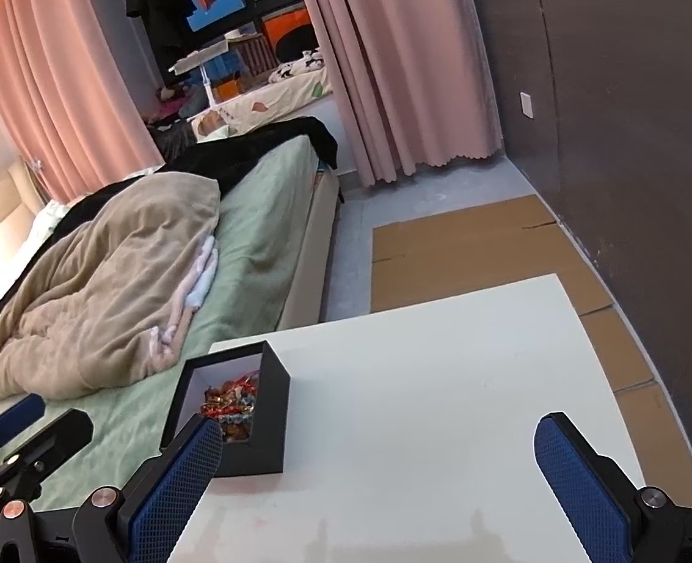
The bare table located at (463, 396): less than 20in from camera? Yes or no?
yes
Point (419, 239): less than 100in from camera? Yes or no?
yes
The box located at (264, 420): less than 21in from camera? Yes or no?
yes
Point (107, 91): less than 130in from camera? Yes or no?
yes
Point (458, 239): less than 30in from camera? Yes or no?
no
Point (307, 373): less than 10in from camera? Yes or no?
no
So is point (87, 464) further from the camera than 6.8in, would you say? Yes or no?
yes
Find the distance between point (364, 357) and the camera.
roughly 15.0in
